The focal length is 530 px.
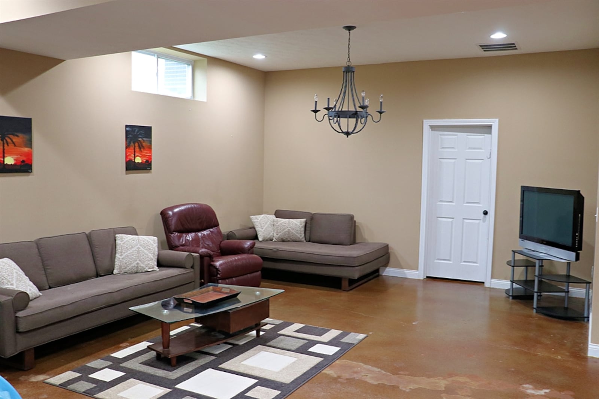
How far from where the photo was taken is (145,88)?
5781 mm

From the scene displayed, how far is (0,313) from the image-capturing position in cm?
342

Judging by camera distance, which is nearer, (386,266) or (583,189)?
(583,189)

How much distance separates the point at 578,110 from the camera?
231 inches

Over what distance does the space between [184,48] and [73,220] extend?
2287 mm

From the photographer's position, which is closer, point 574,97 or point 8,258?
point 8,258

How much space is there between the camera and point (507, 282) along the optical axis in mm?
6270

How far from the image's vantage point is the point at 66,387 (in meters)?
3.38

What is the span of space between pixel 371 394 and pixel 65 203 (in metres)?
3.24

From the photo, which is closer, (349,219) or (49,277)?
(49,277)

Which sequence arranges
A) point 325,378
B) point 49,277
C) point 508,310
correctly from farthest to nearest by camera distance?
point 508,310, point 49,277, point 325,378

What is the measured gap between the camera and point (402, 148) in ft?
22.2

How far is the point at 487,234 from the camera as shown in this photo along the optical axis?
6395 millimetres

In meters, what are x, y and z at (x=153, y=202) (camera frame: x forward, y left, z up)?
(5.80, 1.60, -0.03)

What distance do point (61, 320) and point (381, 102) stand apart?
3331 millimetres

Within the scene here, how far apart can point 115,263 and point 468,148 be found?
429cm

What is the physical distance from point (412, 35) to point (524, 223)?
240 cm

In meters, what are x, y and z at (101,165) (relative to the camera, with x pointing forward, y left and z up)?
(5.20, 1.94, 0.33)

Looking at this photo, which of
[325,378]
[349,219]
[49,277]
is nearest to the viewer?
[325,378]

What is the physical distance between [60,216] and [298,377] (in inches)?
107

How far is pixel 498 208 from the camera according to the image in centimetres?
628

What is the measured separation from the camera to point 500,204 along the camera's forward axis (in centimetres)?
627

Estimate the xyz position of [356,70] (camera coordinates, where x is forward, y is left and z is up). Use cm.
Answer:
(699, -75, 170)
